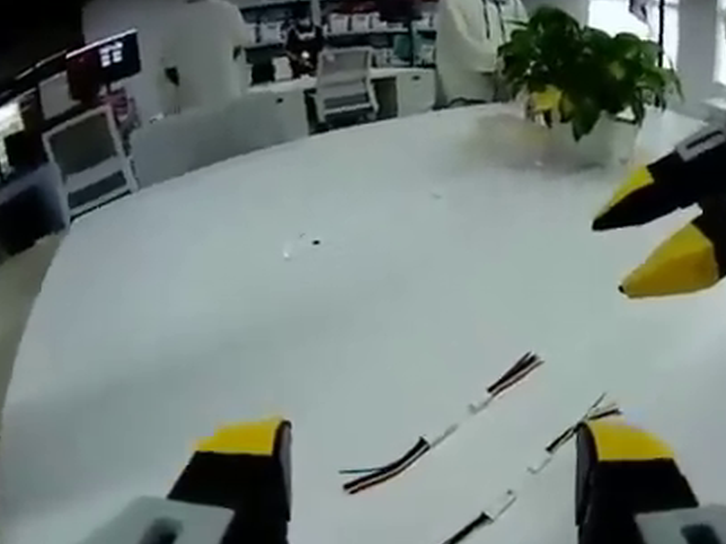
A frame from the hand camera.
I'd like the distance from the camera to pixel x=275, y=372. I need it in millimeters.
Approx. 327 millimeters.

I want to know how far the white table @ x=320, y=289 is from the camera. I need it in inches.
Approx. 16.6 inches.

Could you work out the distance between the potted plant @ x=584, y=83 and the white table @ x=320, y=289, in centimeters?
Approx. 58.3 centimeters.

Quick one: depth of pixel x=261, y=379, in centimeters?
Approx. 32.2 centimeters.

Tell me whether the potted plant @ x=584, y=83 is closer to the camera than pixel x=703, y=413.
No.

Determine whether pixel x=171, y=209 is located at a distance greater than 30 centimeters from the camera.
Yes.

